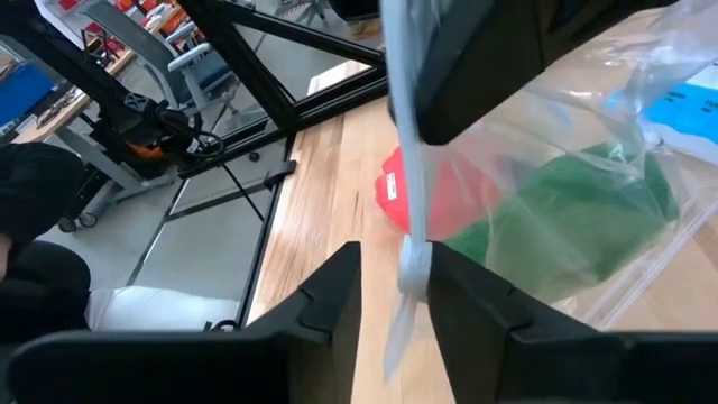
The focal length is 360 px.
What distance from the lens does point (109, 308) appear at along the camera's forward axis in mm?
693

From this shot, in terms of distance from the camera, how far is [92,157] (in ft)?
9.029

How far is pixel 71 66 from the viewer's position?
2.058 feet

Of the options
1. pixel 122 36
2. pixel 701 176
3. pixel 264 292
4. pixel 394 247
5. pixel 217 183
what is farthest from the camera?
pixel 217 183

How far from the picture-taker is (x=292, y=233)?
472 mm

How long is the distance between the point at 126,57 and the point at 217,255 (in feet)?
6.320

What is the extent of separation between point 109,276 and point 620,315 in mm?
2886

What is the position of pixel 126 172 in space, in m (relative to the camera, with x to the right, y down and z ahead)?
(-1.930, -0.239, 3.041)

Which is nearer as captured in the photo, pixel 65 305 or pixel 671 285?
pixel 671 285

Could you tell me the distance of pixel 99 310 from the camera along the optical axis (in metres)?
0.690

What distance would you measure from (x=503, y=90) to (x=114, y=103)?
0.755 metres

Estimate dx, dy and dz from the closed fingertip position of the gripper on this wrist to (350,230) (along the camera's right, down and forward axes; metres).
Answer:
(-0.017, 0.016, 0.315)

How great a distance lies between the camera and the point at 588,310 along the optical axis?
9.99 inches

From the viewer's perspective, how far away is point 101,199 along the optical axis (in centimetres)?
321.7

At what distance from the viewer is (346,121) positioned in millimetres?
587

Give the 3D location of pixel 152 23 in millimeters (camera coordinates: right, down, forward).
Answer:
(-1624, -1415, 2877)

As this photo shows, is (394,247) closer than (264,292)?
Yes

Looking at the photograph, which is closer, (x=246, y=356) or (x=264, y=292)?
(x=246, y=356)

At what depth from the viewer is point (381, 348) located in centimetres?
31.1

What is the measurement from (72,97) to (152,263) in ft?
4.627

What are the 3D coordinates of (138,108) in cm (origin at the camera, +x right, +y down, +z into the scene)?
(-38.8, -16.5, 64.6)

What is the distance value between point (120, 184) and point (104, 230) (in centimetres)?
40.1

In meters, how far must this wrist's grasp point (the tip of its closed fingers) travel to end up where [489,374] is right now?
0.046

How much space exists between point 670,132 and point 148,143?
0.750 metres

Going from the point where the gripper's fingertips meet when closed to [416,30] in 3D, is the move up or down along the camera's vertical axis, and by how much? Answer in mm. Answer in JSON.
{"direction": "up", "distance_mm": 54}

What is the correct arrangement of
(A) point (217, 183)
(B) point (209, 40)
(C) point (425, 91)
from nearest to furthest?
(C) point (425, 91) < (B) point (209, 40) < (A) point (217, 183)

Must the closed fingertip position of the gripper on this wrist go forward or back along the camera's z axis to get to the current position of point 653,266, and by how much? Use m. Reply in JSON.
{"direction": "forward", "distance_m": 0.142}
